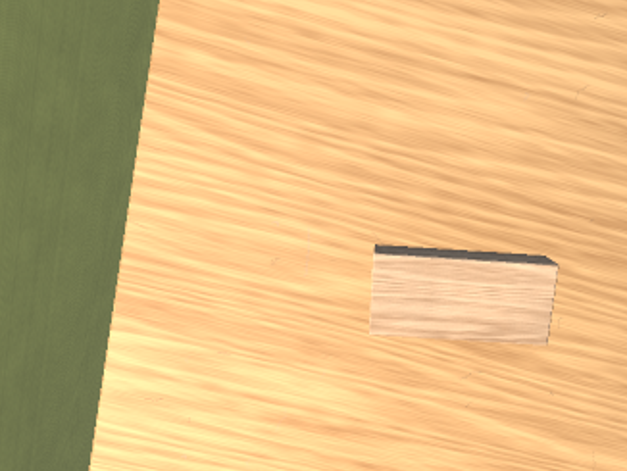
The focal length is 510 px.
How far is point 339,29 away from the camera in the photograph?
9.89 inches

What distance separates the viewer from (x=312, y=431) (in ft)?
0.94

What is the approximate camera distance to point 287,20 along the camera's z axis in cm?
25.4

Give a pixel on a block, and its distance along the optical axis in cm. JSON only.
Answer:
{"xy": [462, 295], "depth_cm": 23.7}

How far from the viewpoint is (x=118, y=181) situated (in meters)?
1.00

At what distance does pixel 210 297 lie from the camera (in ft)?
0.93

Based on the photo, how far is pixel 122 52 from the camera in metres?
0.92
